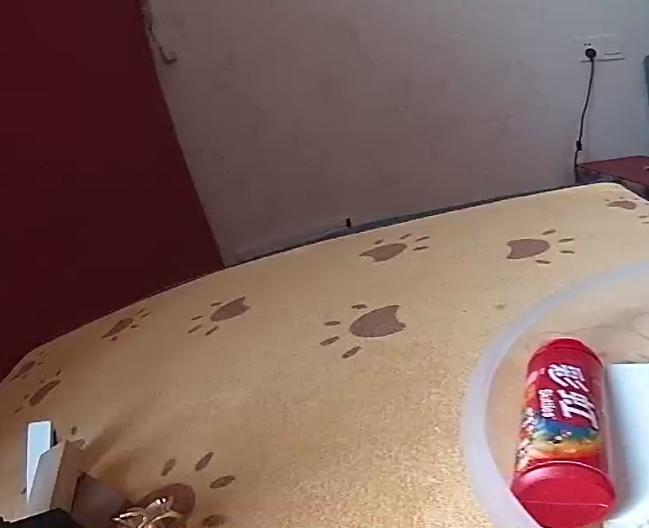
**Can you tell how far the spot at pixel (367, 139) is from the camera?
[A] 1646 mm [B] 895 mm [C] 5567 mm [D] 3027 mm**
[A]

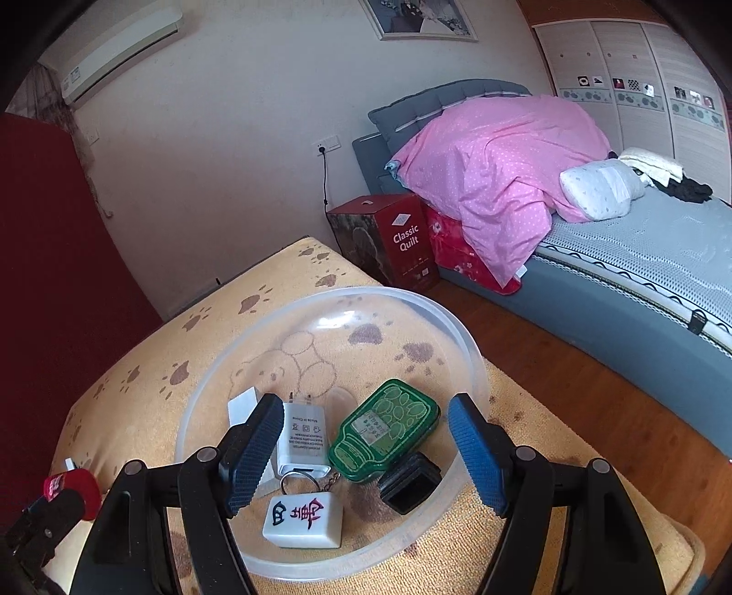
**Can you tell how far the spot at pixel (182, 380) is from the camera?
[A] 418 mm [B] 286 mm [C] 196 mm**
[B]

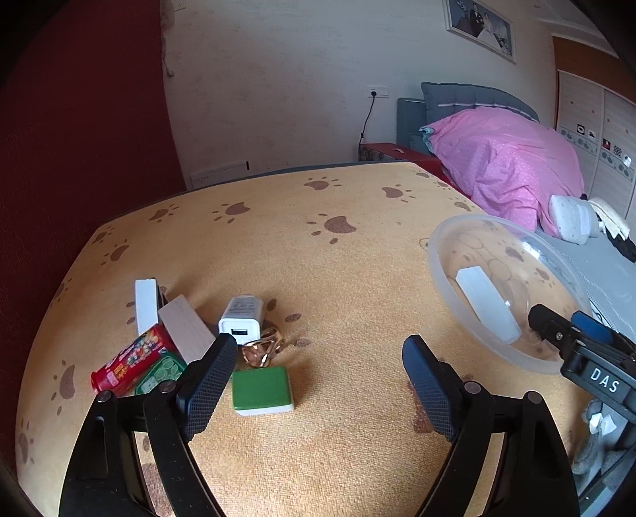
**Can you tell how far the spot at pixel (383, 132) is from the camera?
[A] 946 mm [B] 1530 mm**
[B]

